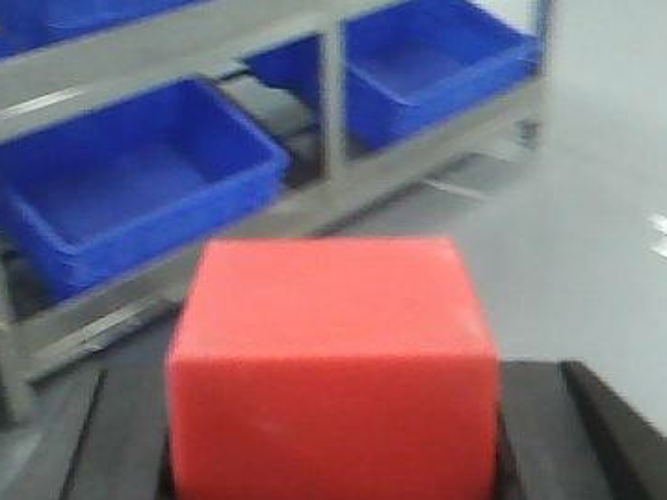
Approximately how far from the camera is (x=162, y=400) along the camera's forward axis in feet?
0.347

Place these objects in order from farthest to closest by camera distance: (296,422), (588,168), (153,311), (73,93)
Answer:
1. (588,168)
2. (153,311)
3. (73,93)
4. (296,422)

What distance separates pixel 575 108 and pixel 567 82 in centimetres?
13.2

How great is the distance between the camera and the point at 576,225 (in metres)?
1.776

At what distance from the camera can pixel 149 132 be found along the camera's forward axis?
1.782 m

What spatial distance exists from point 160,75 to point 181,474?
129.2cm

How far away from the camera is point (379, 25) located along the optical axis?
6.736ft

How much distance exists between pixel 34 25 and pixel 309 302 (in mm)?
1246

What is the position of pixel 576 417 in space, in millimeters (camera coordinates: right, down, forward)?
(26, 18, 101)

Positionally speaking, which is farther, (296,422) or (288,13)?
(288,13)

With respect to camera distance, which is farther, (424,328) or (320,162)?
(320,162)

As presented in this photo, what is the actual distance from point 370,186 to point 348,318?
5.602ft

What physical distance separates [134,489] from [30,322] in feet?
4.630

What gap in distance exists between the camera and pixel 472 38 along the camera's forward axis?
2019 mm

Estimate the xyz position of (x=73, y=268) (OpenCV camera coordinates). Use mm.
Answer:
(-395, 27, 1415)

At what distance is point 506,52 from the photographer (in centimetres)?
190.0

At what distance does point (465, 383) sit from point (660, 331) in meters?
1.544

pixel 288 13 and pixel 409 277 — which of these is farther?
pixel 288 13

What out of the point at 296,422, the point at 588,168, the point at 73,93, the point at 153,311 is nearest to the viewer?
the point at 296,422

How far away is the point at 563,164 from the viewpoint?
6.410 feet

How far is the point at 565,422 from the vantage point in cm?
10.1

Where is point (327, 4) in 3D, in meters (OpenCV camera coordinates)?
(-0.009, -0.404, 1.493)

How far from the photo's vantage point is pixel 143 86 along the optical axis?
4.352ft
